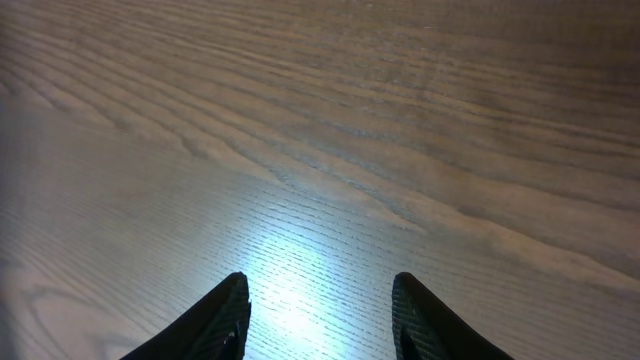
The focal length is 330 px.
Please identify which of the spot at pixel (x=214, y=117) and the spot at pixel (x=481, y=42) is nearest the camera.
A) the spot at pixel (x=481, y=42) B) the spot at pixel (x=214, y=117)
Answer:
A)
Need to know if the spot at pixel (x=37, y=294) is further from the camera than the spot at pixel (x=286, y=181).
A) Yes B) No
Answer:
A)
For this image, determine the depth of the spot at pixel (x=195, y=152).
A) 14 cm B) 53 cm C) 27 cm D) 7 cm
Answer:
C)
How far away from the viewer does the spot at pixel (x=113, y=61) sit?
A) 15 cm B) 30 cm
Answer:
B)
Could you estimate how far the spot at pixel (x=222, y=285) is from the camera?
A) 8 cm B) 15 cm
Answer:
A)
The spot at pixel (x=214, y=117) to the spot at pixel (x=481, y=42), how far?
A) 62 cm B) 35 cm C) 20 cm
Answer:
C)
How much distance lies between the spot at pixel (x=195, y=152) and the spot at pixel (x=37, y=294), point to point?
A) 26 cm B) 15 cm
Answer:
A)
